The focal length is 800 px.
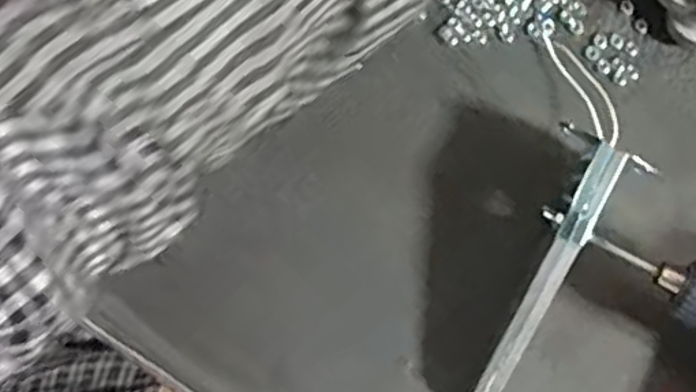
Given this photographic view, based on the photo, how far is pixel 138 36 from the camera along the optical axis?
0.28 m

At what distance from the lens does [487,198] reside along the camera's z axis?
39.6cm

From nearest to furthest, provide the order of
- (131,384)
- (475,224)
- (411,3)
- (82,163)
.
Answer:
(82,163), (411,3), (475,224), (131,384)

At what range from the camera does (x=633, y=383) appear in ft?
1.23

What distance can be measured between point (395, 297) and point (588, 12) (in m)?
0.18

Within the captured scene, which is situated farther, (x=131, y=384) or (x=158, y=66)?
(x=131, y=384)

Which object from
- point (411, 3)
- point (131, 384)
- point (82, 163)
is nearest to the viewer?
point (82, 163)

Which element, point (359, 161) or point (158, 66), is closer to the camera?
point (158, 66)

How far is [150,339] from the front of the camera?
40.2cm

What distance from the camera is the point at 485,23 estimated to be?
1.352 feet

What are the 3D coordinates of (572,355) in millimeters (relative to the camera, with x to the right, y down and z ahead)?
(109, 78, 382)

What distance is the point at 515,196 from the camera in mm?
392

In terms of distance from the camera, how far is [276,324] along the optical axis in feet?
1.33

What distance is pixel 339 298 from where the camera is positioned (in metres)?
0.41

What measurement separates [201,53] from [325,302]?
0.16 m

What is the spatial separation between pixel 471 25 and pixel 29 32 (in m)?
0.22

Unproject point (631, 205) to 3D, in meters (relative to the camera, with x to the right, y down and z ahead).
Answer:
(0.139, 0.005, 0.380)

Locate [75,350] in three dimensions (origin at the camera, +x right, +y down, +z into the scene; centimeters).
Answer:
(-18.5, 10.6, 57.8)

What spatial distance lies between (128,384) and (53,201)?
28.3 centimetres

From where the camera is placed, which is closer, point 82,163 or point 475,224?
point 82,163

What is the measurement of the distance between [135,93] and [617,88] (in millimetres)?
242

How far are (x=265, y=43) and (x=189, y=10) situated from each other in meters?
0.03

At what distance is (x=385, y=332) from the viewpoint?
39.6cm
